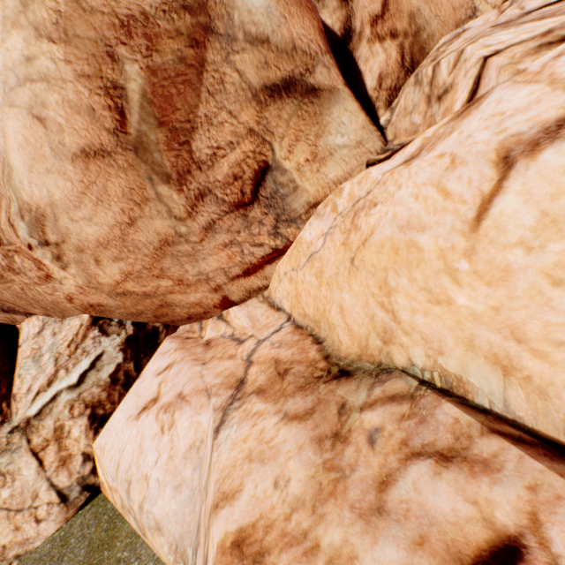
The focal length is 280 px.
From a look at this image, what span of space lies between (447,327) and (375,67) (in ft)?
24.8

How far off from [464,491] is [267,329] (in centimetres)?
462

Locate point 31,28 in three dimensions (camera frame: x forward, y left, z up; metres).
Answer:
(4.31, 3.83, 3.87)

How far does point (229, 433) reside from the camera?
3846mm

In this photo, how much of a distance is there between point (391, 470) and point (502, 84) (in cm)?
454

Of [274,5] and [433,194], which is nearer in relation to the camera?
[433,194]

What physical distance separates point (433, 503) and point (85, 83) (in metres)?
6.84

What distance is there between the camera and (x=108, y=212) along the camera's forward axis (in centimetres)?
534

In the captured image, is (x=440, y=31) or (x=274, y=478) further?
(x=440, y=31)

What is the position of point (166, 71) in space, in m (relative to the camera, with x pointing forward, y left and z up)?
(5.23, 2.15, 3.92)

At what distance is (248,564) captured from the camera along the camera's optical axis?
2.24 m

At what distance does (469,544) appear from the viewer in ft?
5.52

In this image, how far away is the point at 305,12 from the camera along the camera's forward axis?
5.88 metres

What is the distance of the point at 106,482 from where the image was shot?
6.14 metres

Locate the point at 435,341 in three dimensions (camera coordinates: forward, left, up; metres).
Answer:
(3.15, -1.71, -0.66)

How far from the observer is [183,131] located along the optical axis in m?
5.40

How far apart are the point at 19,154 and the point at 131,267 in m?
2.56

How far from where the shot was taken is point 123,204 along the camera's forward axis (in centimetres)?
529

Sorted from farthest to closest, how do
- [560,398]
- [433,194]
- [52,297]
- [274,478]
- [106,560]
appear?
1. [52,297]
2. [106,560]
3. [433,194]
4. [274,478]
5. [560,398]

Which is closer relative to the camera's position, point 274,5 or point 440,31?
point 274,5

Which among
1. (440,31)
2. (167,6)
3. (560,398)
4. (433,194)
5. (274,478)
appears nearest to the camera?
(560,398)

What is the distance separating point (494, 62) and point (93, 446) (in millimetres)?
10262

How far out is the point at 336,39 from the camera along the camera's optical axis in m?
7.00
